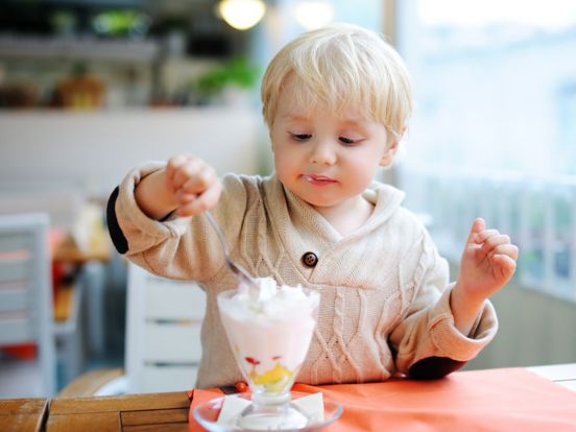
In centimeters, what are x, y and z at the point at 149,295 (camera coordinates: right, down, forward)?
(-31, 18, 155)

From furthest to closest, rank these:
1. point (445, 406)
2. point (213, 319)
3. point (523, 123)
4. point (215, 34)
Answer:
1. point (215, 34)
2. point (523, 123)
3. point (213, 319)
4. point (445, 406)

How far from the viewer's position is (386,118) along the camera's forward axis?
36.7 inches

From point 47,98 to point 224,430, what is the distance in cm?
592

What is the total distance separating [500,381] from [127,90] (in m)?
6.06

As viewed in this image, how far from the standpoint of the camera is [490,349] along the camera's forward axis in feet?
8.29

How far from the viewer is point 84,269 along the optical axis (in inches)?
122

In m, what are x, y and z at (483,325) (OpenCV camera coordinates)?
(0.27, 0.15, 0.95)

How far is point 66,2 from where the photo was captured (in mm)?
6141

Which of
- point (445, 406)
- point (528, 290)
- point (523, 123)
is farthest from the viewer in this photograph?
point (523, 123)

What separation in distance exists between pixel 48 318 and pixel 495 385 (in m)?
1.42

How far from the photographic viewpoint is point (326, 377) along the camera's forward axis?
961 mm

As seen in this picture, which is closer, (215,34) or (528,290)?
(528,290)

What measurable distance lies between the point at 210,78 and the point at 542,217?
12.5 ft

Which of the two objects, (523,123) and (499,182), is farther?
(523,123)

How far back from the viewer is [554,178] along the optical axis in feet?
7.36

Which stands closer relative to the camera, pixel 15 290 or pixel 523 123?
pixel 15 290

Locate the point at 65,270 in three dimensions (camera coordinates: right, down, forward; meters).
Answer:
(-0.99, 0.24, 3.05)

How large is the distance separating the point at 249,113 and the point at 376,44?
4.81m

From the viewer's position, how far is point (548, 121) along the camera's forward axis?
116 inches

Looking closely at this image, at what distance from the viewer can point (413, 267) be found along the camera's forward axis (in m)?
1.01

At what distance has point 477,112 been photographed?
336cm

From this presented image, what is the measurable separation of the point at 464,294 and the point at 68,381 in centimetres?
212
